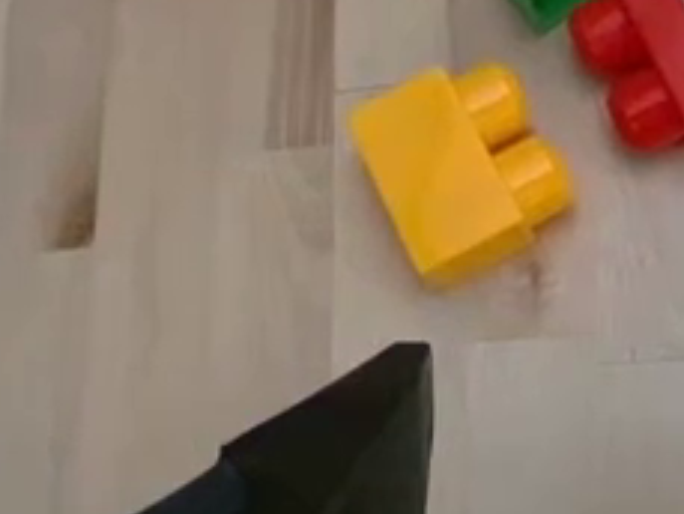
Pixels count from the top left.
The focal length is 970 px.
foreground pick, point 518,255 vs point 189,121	point 518,255
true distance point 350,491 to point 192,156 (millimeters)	319
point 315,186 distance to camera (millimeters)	362
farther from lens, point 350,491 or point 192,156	point 192,156
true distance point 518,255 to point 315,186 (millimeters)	81
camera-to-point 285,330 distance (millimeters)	353
